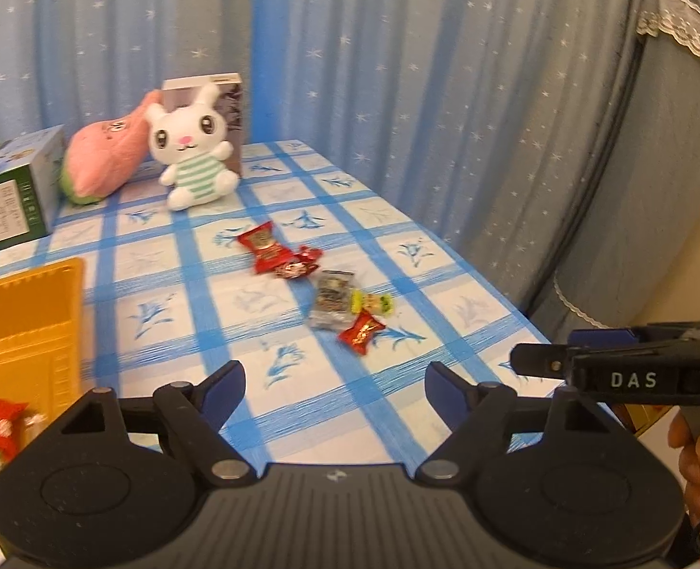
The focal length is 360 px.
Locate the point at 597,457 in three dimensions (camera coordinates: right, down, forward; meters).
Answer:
(0.052, 0.036, 0.055)

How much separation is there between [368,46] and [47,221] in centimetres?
75.6

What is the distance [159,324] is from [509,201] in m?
1.169

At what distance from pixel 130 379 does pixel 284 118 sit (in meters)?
0.713

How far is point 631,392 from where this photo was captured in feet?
0.410

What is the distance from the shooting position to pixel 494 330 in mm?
404

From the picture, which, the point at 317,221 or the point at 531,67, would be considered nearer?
the point at 317,221

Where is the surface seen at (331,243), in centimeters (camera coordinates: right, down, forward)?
(-2.5, -5.6, 49.2)

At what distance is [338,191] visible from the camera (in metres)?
0.616

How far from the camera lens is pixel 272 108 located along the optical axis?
0.774 m

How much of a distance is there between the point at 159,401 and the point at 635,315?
53.97 inches

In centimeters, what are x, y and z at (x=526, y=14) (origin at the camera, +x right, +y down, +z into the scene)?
(49.8, -73.8, 68.6)

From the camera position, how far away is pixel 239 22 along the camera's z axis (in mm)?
580

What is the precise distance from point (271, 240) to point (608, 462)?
1.368 ft

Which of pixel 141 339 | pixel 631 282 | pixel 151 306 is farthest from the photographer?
pixel 631 282

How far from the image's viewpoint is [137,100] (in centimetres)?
65.9

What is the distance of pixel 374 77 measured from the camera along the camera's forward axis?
75.6 cm

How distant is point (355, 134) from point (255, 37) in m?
0.349

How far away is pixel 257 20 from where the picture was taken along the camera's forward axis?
618 mm

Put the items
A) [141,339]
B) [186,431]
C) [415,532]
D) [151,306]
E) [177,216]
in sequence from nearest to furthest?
[415,532] < [186,431] < [141,339] < [151,306] < [177,216]

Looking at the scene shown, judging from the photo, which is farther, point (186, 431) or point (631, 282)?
point (631, 282)

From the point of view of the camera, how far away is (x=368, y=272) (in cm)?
45.9

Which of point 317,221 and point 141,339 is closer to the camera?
point 141,339
